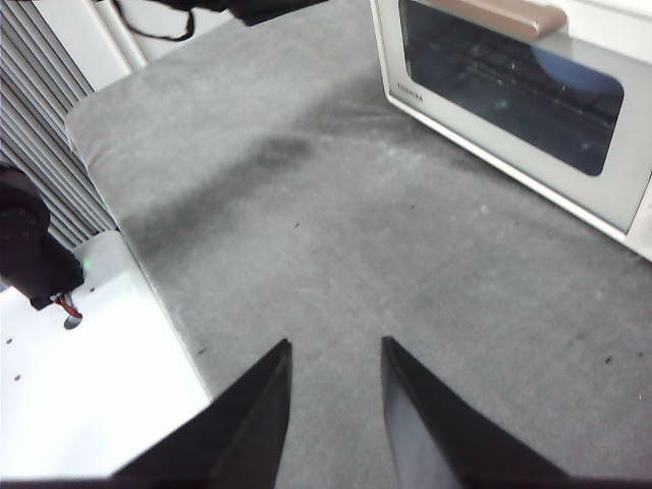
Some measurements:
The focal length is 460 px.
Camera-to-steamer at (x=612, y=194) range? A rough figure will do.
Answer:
approximately 345mm
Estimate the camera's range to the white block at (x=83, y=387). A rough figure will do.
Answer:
approximately 418mm
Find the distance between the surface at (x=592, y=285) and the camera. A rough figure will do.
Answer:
approximately 374mm
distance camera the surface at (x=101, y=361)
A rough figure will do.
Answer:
approximately 432mm
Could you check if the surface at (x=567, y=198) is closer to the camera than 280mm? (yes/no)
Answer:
no
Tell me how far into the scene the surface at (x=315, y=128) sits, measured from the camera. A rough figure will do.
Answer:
approximately 577mm
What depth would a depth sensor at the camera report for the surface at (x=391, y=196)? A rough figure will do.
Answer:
approximately 480mm
